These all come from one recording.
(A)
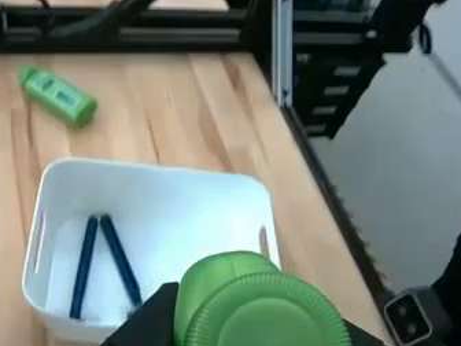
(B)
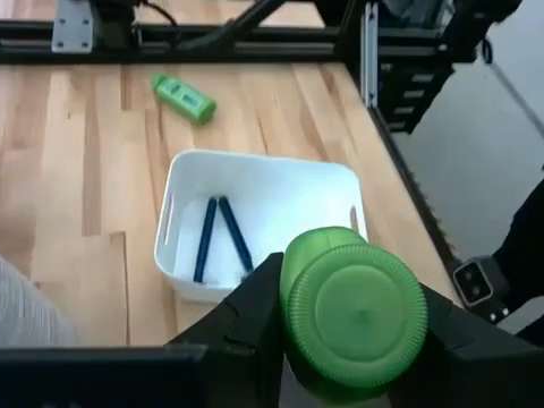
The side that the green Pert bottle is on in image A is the left.
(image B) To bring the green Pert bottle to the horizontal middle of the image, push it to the right.
